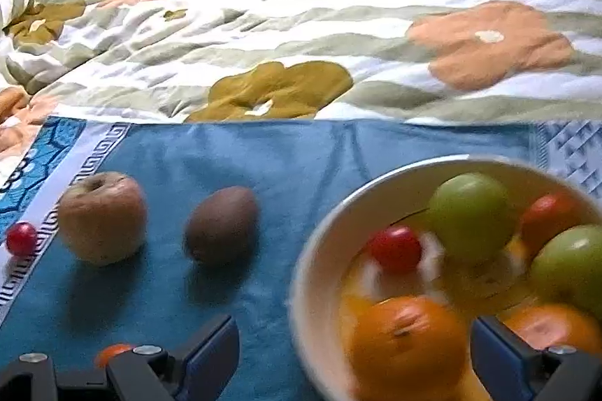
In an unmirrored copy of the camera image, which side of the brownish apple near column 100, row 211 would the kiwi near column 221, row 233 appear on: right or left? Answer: Right
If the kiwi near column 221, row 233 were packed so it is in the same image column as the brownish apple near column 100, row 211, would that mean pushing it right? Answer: No
